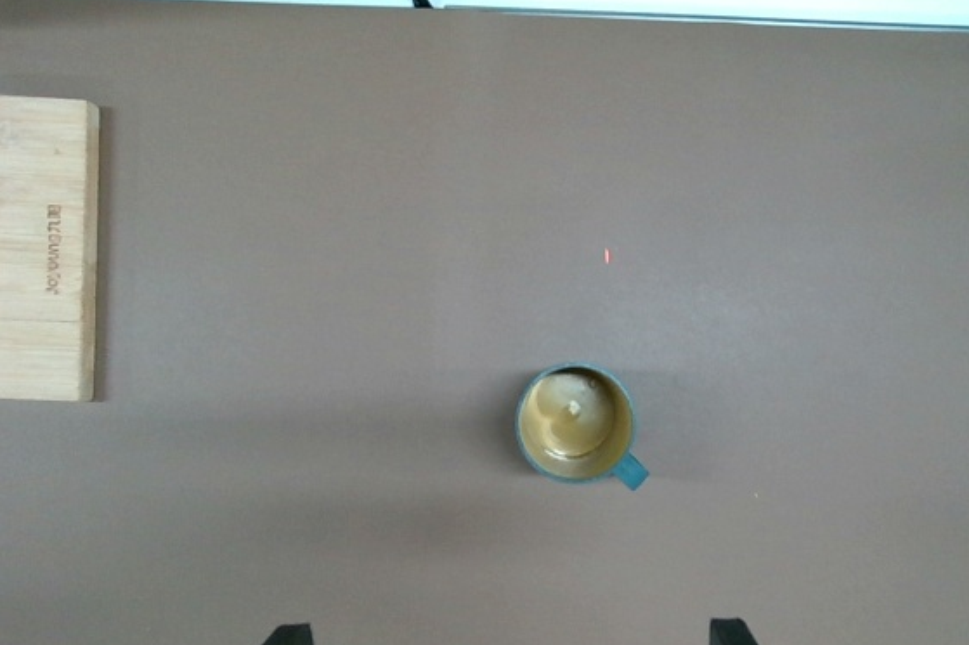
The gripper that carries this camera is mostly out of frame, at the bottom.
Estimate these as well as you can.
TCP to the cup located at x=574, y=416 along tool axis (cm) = 38.4
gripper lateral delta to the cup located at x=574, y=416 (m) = right: 0.028
